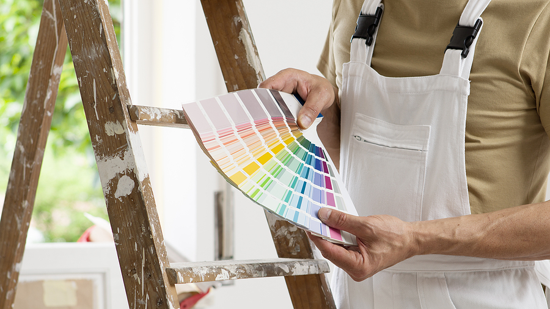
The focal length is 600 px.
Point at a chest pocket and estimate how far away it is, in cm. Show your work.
Location: (387, 167)
Edges: (379, 120), (394, 215)
Size in the image = √((394 - 379)² + (215 - 120)²) = 96 px
True size ≈ 14.4 cm
Distance from the camera = focal length · true size / size in the image = 600 · 14.4 / 96 = 90.0 cm
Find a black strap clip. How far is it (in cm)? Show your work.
Location: (464, 37)
Edges: (445, 50), (480, 19)
Size in the image = √((480 - 445)² + (50 - 19)²) = 47 px
True size ≈ 6.5 cm
Distance from the camera = focal length · true size / size in the image = 600 · 6.5 / 47 = 83.0 cm
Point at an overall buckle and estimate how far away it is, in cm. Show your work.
Location: (367, 26)
Edges: (352, 40), (379, 7)
Size in the image = √((379 - 352)² + (40 - 7)²) = 43 px
True size ≈ 6.7 cm
Distance from the camera = focal length · true size / size in the image = 600 · 6.7 / 43 = 93.5 cm
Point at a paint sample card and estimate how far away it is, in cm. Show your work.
Location: (272, 157)
Edges: (203, 99), (356, 243)
Size in the image = √((356 - 203)² + (243 - 99)²) = 210 px
True size ≈ 25.9 cm
Distance from the camera = focal length · true size / size in the image = 600 · 25.9 / 210 = 74.0 cm
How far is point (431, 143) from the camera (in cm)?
86.4
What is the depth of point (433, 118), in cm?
86.1
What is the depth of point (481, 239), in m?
0.784
